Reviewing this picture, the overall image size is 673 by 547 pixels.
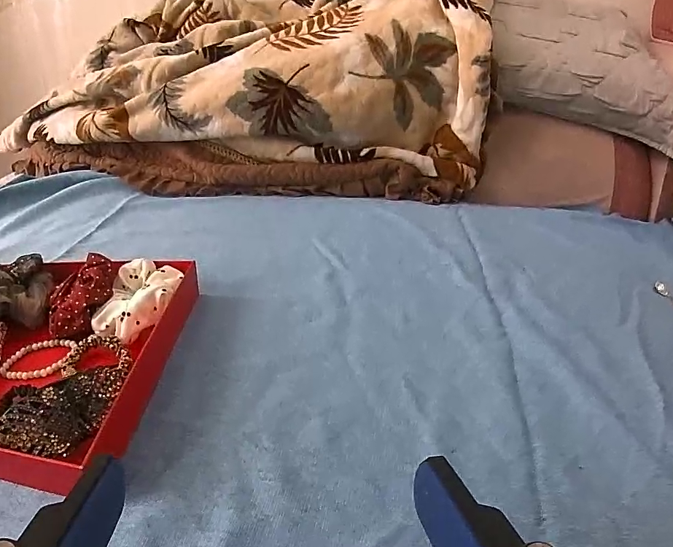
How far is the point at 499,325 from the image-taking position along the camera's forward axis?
0.380 meters

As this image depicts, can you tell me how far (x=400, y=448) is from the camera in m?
0.261

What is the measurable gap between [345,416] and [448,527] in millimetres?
200

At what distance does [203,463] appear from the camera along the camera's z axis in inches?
9.50

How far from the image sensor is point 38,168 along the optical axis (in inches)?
28.97

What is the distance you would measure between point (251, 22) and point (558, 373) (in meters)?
0.726

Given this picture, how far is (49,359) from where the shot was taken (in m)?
0.310

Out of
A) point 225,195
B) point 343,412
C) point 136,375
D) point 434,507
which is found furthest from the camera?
point 225,195

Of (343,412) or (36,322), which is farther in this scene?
(36,322)

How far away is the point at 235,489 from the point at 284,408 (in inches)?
2.80

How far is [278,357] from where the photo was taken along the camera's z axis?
1.099ft

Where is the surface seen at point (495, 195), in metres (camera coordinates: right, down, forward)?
(0.251, -0.126, 0.671)

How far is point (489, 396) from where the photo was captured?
304 millimetres

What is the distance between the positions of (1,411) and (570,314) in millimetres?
496

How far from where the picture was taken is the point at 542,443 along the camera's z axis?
0.263 metres

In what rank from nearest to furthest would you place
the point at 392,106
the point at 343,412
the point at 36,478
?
the point at 36,478
the point at 343,412
the point at 392,106

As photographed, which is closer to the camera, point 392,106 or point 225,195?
point 392,106

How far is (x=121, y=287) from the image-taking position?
1.217 feet

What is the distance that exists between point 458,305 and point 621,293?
213 mm

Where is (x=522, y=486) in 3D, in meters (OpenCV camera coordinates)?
(0.117, 0.122, 0.232)

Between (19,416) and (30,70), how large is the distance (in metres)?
1.140

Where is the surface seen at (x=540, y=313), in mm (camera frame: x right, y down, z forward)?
(196, 31, 398)

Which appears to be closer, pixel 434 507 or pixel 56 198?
pixel 434 507
